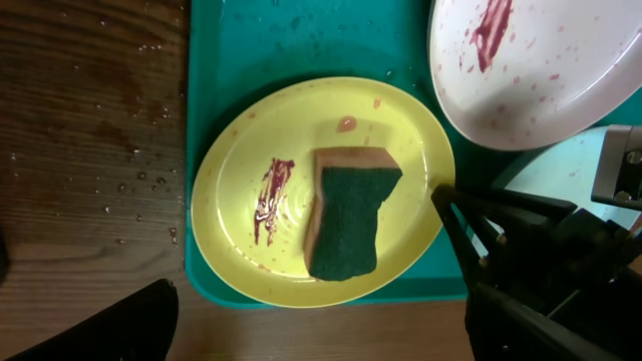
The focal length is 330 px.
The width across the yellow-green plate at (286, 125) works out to 182 millimeters.
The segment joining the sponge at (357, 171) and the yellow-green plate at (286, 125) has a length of 54 millimeters.
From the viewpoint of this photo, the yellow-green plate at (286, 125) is 207 millimeters away.
